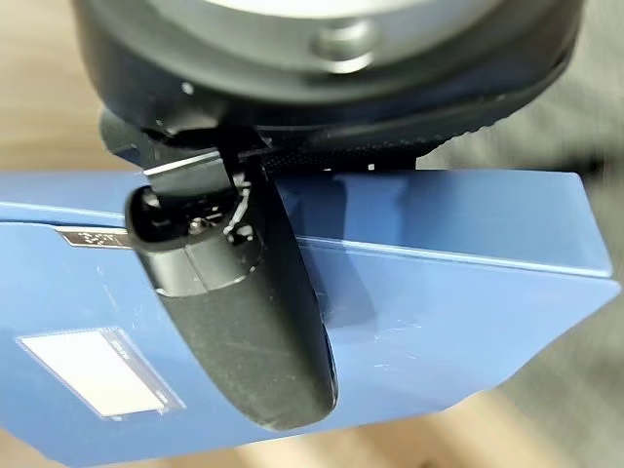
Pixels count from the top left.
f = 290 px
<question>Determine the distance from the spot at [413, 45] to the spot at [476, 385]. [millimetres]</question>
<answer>around 149 millimetres</answer>
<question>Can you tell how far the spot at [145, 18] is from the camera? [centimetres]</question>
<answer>around 4.1 centimetres</answer>
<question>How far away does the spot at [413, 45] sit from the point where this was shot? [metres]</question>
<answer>around 0.042 metres</answer>
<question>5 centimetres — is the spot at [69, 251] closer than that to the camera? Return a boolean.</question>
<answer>false</answer>
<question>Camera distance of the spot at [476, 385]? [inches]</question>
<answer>around 5.5 inches</answer>
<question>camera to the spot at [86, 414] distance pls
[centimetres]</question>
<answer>around 15.9 centimetres</answer>
